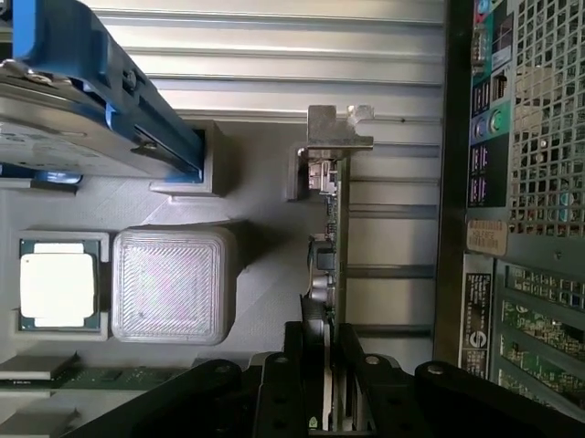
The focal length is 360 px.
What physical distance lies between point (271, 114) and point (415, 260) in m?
0.132

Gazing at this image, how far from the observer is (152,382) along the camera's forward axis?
0.206 metres

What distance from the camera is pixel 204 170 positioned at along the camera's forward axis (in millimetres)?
187

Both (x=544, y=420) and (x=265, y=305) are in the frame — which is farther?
(x=265, y=305)

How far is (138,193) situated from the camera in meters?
0.221

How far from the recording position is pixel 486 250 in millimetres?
193

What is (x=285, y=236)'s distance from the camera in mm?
224

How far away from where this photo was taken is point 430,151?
231 mm

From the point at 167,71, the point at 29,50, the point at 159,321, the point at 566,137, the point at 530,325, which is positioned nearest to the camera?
the point at 29,50

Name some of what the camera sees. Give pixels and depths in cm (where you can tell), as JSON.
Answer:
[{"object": "gpu", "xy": [333, 239]}, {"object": "memory stick", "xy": [91, 376], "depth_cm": 21.0}, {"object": "square grey block", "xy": [174, 284], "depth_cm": 8.5}, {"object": "CPU", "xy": [56, 282], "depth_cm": 20.6}]

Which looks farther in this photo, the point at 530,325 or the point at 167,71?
the point at 167,71

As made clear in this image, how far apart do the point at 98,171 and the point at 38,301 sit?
85 mm

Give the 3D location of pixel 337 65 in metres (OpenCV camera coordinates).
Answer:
(0.029, -0.102, 0.230)

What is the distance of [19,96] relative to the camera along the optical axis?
8.4 cm

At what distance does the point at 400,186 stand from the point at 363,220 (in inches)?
1.28

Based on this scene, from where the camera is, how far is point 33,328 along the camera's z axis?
0.211 metres

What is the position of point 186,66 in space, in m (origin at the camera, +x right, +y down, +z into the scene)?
(-0.067, -0.101, 0.229)

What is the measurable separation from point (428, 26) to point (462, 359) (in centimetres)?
21.1
